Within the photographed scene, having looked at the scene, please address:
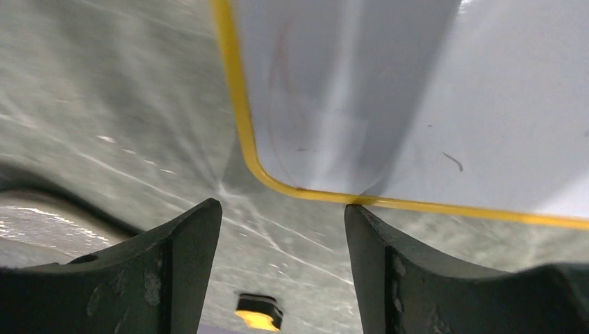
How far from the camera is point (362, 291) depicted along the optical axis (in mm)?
111

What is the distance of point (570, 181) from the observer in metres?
0.115

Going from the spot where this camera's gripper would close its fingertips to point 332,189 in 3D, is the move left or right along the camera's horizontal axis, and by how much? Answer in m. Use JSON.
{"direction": "right", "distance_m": 0.024}

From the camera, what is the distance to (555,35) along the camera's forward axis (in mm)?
75

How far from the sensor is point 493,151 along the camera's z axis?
10.8 centimetres

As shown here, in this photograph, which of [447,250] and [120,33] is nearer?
[120,33]

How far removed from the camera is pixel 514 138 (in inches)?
4.02

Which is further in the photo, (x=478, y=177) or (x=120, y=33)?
(x=478, y=177)

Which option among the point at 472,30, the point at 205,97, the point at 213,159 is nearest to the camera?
the point at 472,30

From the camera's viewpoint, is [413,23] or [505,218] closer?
[413,23]

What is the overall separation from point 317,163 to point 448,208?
6.7cm

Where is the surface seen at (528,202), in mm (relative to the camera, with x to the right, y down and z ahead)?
(101, 14, 128)

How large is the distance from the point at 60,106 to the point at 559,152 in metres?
0.193

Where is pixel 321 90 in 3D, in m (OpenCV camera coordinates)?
(0.009, -0.026, 0.099)

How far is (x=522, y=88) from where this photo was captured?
0.288 feet

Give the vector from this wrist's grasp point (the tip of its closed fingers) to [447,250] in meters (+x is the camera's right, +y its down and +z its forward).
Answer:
(0.095, 0.030, 0.023)

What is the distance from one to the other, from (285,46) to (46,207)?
17.4 centimetres

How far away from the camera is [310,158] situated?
0.126 m

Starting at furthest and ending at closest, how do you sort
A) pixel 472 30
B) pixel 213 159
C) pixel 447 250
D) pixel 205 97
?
pixel 447 250 → pixel 213 159 → pixel 205 97 → pixel 472 30

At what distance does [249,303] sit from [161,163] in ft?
0.651

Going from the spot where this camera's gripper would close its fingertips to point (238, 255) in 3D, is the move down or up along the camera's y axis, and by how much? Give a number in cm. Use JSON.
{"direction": "down", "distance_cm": 4.7}

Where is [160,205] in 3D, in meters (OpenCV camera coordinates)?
(-0.079, 0.022, 0.178)

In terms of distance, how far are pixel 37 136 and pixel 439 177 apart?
18.4 centimetres

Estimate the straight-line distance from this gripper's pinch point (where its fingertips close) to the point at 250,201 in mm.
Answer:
20

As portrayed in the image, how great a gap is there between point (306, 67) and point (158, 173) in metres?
0.099

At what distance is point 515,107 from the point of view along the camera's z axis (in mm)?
93

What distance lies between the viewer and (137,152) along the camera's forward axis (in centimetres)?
14.0
